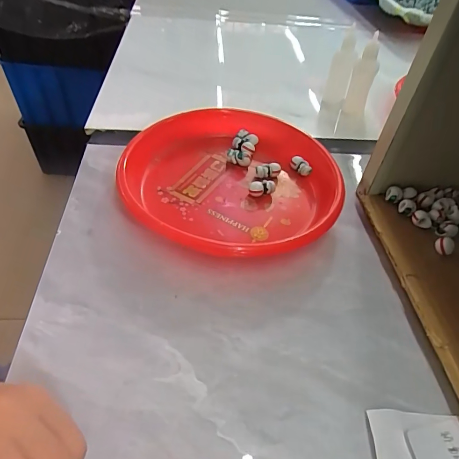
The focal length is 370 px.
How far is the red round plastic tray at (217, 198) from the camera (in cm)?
34.4
